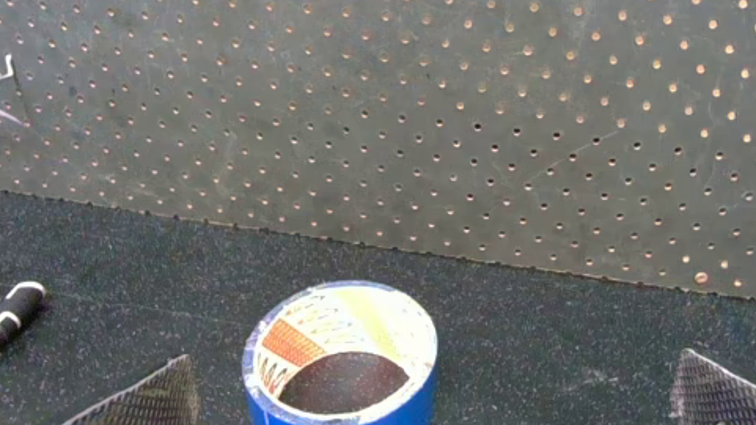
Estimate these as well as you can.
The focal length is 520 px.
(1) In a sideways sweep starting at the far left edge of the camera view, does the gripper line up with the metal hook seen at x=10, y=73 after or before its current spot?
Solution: Before.
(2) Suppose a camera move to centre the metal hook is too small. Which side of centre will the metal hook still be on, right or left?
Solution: Left.
